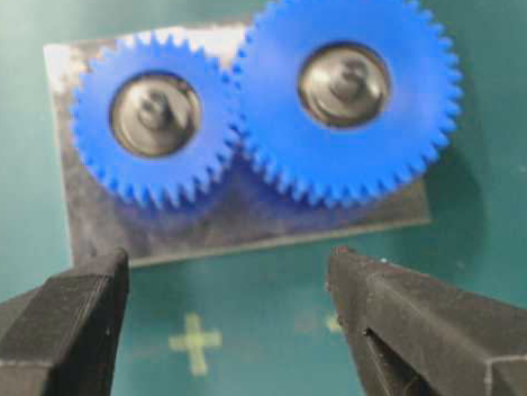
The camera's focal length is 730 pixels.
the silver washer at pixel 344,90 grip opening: 3.3 centimeters
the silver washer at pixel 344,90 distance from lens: 26.2 centimeters
